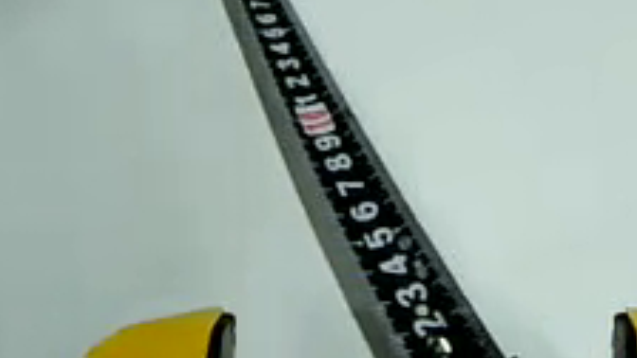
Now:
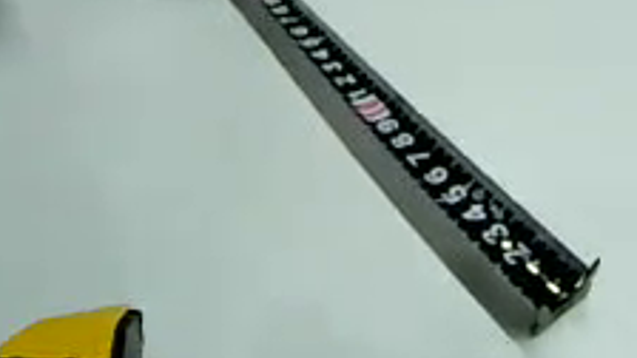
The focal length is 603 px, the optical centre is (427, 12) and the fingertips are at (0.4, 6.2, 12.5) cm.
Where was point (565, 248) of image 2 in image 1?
[485, 332]
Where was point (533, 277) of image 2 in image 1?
[441, 355]
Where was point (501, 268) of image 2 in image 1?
[405, 339]
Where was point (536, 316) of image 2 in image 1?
out of view
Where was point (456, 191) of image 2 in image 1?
[381, 235]
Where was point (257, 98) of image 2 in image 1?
[212, 88]
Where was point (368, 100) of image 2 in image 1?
[315, 109]
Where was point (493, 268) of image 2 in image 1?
[395, 337]
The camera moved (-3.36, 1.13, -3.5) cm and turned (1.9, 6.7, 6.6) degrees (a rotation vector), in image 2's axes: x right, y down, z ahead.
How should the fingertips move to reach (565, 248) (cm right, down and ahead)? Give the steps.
In image 1: (485, 332)
Lens distortion: significant, but it mostly cancels in the depth
Corrected for the turn = (485, 332) rotated by (-1.9, -6.7, -6.6) degrees = (453, 350)
Parallax in x = 453 - 565 = -112 px
Pixels from centre = 453 - 427 = 26 px
Depth = (focal length × move right - pixels from centre × move ahead) / parallax = (603 × (-3.36) - 26 × (-3.5)) / (-112) = (-2026.08 - (-91)) / (-112) = -1935.08 / (-112) = 17.3 cm
Right of the camera ≈ 4.3 cm
Down from the camera ≈ 7.3 cm
From the fingertips = (right, down, depth) - fingertips = (4.3, 7.3, 17.3) - (0.4, 6.2, 12.5) = (3.9, 1.1, 4.8) cm
Between the fingers? no
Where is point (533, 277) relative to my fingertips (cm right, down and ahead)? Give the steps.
In image 1: (441, 355)
Lens distortion: significant, but it mostly cancels in the depth
Corrected for the turn = (441, 355) rotated by (-1.9, -6.7, -6.6) degrees = (411, 382)
Parallax in x = 411 - 533 = -122 px
Pixels from centre = 411 - 427 = -16 px
Depth = (focal length × move right - pixels from centre × move ahead) / parallax = (603 × (-3.36) - (-16) × (-3.5)) / (-122) = (-2026.08 - 56) / (-122) = -2082.08 / (-122) = 17.1 cm
Right of the camera ≈ 3.3 cm
Down from the camera ≈ 8.1 cm
From the fingertips = (right, down, depth) - fingertips = (3.3, 8.1, 17.1) - (0.4, 6.2, 12.5) = (2.9, 1.9, 4.6) cm
Between the fingers? no
